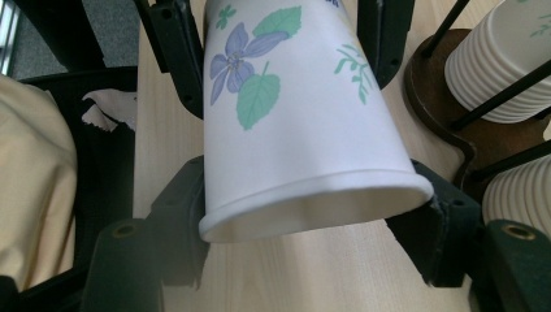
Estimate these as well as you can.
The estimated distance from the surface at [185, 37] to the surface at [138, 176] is 13 centimeters.
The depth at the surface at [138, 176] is 19 centimeters.
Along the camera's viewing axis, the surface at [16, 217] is 19 centimeters out.
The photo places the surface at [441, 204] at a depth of 6 centimeters.
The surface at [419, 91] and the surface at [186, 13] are 19 centimeters apart.
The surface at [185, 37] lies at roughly 8 centimeters from the camera.
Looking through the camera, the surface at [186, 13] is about 8 centimeters away.
